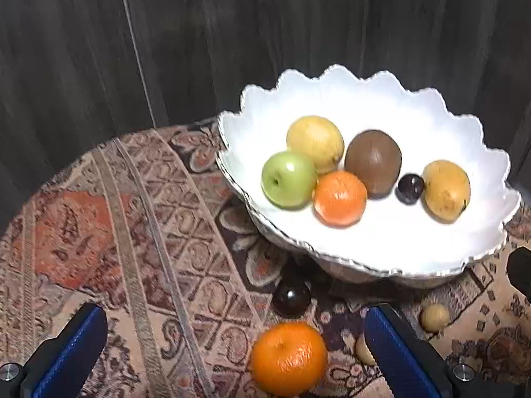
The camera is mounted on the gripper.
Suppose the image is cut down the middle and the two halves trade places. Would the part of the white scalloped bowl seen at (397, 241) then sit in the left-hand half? yes
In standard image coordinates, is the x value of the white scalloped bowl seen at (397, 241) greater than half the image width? yes
